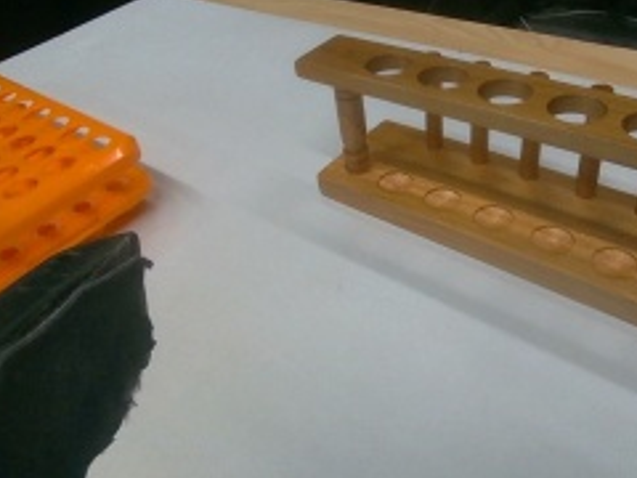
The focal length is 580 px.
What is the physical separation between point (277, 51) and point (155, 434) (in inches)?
13.93

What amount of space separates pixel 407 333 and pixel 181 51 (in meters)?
0.383

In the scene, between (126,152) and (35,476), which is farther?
(126,152)

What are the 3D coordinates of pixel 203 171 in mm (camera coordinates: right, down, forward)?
(-73, -44, 379)

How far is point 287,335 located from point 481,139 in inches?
5.72

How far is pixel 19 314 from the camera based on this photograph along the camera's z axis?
69 millimetres

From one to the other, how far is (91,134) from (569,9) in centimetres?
198.3

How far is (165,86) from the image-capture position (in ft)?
1.585

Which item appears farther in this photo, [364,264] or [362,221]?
[362,221]

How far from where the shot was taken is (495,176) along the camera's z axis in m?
0.302

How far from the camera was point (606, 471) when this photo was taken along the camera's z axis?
19.7 centimetres

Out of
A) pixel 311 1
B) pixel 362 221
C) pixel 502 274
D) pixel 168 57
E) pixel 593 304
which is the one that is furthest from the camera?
pixel 311 1

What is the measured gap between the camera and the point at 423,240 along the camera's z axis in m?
0.298

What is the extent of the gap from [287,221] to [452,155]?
3.96 inches

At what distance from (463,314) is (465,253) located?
0.125ft

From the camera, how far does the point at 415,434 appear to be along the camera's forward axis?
0.221 metres

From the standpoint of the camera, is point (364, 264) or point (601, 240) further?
point (364, 264)

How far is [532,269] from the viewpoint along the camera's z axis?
0.853 ft

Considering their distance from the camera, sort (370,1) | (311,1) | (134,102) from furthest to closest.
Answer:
(370,1), (311,1), (134,102)

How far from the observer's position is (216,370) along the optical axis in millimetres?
261

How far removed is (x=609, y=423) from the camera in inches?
8.23

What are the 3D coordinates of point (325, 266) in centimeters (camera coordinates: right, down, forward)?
(0.4, 1.4, 29.6)

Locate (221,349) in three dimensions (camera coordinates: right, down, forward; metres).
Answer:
(-0.043, 0.050, 0.270)
